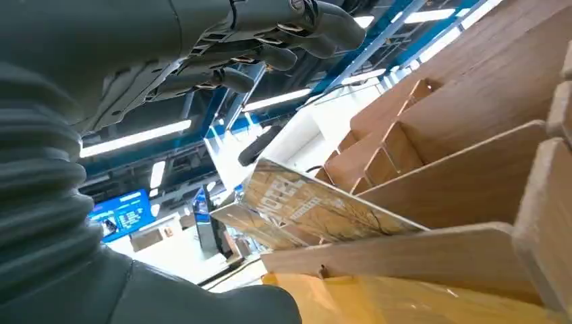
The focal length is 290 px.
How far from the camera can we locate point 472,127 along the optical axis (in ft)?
0.521

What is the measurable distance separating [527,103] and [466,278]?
107 millimetres

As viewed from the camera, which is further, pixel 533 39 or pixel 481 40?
pixel 481 40

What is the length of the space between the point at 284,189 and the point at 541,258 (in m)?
0.068

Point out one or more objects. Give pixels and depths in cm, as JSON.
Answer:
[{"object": "tilted card", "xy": [317, 203], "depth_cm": 9.9}, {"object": "wooden dividers", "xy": [472, 155], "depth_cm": 9.5}]

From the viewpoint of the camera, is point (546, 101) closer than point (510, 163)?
No

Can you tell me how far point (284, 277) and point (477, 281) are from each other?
0.148 meters

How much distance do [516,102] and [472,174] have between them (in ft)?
0.235

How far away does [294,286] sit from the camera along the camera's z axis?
0.191m

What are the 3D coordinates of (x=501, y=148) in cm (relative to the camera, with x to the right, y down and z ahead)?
(6.5, -0.5, 8.8)

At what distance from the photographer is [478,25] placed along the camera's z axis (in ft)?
0.580

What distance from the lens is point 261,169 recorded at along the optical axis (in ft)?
0.303

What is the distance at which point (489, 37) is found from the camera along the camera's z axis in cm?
17.5

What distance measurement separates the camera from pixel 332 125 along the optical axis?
0.553m

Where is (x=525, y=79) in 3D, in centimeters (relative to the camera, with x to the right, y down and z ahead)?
(10.9, -3.9, 13.3)

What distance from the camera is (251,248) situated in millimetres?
902

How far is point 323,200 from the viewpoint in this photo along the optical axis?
0.315 feet

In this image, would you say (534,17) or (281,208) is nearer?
(281,208)
